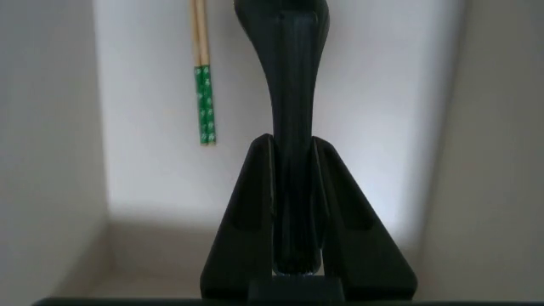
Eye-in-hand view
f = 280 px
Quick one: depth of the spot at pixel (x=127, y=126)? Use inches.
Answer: 11.0 inches
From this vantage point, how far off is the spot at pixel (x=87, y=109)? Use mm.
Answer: 256 millimetres
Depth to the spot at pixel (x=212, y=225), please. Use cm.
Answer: 30.4 centimetres
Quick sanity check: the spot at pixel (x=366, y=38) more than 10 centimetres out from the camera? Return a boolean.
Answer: true
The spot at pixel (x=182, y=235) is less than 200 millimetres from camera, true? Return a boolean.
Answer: false
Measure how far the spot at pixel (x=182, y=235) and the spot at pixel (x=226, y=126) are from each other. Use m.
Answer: 0.135 metres
